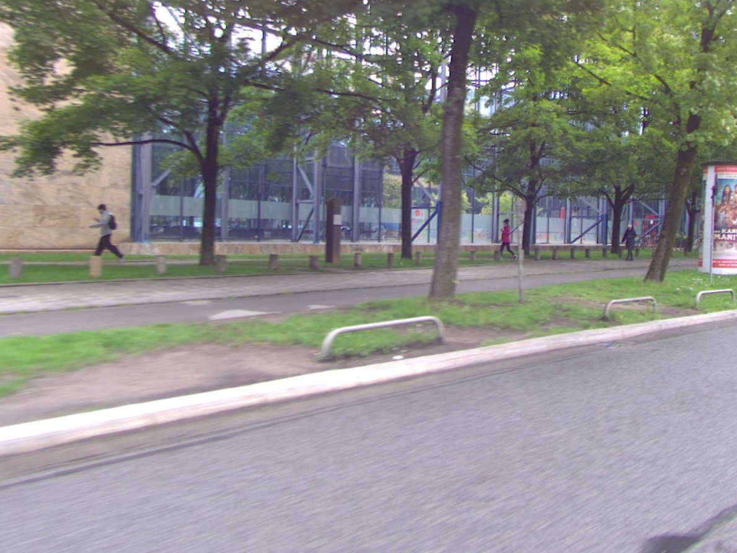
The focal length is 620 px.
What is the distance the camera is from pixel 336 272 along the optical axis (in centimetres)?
1662

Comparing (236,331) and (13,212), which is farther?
(13,212)

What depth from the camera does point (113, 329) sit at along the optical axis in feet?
25.0

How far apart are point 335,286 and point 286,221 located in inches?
677

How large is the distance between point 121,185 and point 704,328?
825 inches

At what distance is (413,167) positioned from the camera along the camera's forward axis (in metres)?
21.4

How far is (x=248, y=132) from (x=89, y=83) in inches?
415

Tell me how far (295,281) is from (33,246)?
13848mm

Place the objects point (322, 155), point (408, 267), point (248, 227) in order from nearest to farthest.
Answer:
1. point (408, 267)
2. point (322, 155)
3. point (248, 227)

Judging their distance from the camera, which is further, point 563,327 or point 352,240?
point 352,240

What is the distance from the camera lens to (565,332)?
8.92 m

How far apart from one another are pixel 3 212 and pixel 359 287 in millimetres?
15471

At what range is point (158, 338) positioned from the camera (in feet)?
24.0

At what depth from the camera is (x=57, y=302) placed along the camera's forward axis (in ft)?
31.7

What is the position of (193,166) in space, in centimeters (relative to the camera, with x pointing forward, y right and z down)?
(1945, -556, -336)

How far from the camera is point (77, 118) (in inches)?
525

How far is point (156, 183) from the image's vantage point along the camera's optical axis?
23930mm

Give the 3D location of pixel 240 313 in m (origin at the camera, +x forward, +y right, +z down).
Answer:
(9.62, -1.97, 0.54)

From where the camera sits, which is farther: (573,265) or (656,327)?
(573,265)

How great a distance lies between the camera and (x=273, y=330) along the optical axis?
807cm

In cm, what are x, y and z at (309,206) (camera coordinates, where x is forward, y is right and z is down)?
(3064, -294, -337)

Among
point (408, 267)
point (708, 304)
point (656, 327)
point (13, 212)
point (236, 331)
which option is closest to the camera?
point (236, 331)

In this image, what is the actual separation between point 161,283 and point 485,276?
28.4 feet
